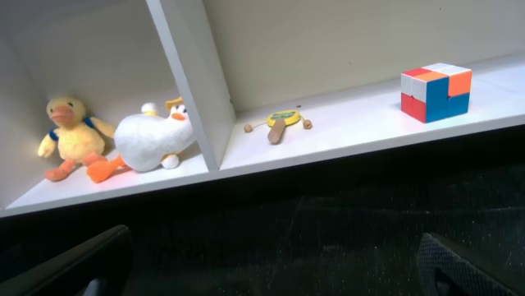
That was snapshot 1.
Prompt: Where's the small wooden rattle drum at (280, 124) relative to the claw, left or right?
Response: right

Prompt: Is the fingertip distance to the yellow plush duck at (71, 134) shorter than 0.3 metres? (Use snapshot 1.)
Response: no

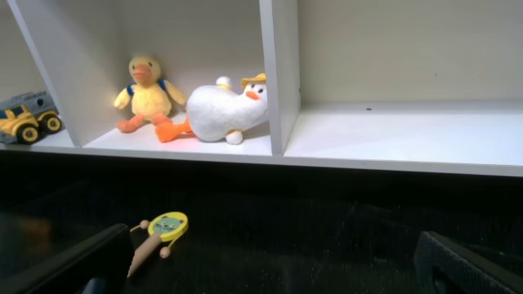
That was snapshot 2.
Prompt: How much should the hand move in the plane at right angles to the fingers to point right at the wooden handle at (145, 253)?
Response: left: 0.132 metres, down: 0.174 metres

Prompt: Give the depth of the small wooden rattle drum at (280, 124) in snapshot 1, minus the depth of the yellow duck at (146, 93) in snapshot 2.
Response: -0.070 metres

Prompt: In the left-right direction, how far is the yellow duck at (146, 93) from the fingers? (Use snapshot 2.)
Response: left: 0.197 metres

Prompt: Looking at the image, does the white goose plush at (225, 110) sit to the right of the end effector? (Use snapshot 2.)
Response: no

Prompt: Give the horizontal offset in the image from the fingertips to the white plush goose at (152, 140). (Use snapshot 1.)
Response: left: 0.142 metres

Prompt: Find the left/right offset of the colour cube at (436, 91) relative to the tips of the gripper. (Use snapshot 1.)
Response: right: 0.186 metres

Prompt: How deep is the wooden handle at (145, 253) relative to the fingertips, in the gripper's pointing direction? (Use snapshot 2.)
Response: 0.135 metres

